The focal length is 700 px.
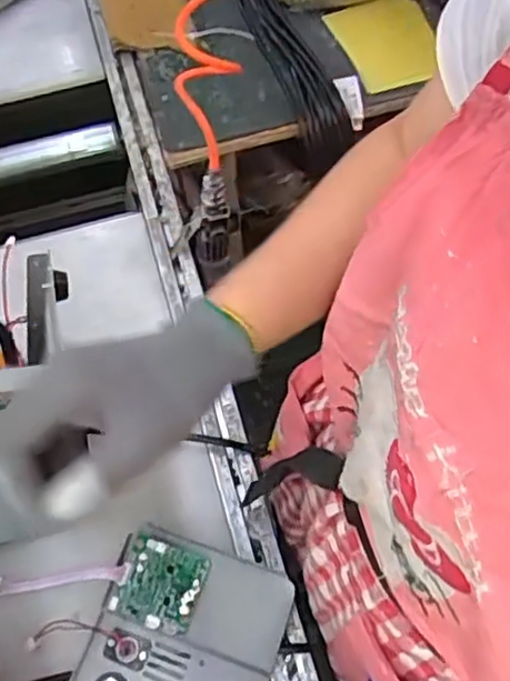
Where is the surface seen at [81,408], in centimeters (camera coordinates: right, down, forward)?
(-8.3, 3.2, 34.2)

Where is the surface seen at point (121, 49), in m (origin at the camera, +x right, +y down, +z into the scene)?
(-0.184, -0.402, 0.938)

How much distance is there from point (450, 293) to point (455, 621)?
0.587 feet

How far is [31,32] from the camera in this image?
3.170ft

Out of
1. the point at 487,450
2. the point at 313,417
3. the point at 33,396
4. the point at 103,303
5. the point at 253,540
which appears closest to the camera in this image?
the point at 487,450

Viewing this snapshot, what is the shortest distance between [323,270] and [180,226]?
427 millimetres

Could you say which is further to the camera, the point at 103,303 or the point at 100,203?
the point at 100,203

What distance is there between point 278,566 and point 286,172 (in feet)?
1.617

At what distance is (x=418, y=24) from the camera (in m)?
1.064

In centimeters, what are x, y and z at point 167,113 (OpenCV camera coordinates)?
(-11.5, -29.9, 89.9)

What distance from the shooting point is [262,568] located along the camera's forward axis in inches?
25.84

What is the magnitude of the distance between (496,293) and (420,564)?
16.7 centimetres

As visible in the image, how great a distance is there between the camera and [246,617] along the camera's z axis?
0.635m

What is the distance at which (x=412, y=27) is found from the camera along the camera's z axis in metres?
1.080

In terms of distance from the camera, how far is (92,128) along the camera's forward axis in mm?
913

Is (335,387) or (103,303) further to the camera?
(103,303)

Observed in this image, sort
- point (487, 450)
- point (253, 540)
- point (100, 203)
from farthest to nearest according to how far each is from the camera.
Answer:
point (100, 203) → point (253, 540) → point (487, 450)

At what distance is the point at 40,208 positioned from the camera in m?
1.581

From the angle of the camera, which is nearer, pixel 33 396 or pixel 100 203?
pixel 33 396

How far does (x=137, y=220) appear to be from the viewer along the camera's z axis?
84.3 centimetres

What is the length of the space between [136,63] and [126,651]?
28.41 inches

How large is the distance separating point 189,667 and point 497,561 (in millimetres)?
427

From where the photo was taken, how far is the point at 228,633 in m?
0.630
